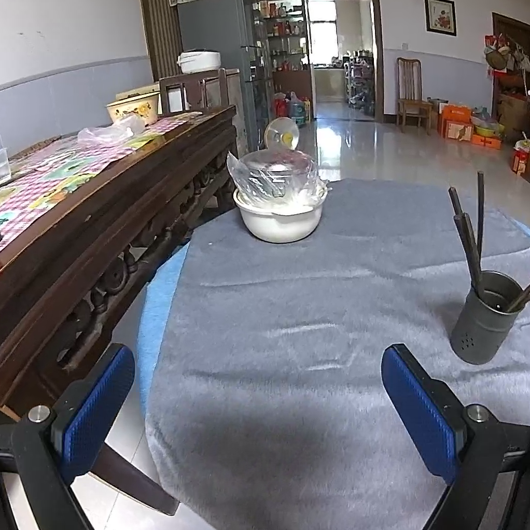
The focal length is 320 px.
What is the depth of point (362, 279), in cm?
50.2
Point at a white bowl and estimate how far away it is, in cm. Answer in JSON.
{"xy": [277, 228], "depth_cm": 58.4}
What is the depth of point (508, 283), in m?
0.318
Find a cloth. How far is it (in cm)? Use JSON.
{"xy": [275, 430], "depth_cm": 30.9}
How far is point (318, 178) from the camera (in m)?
0.583
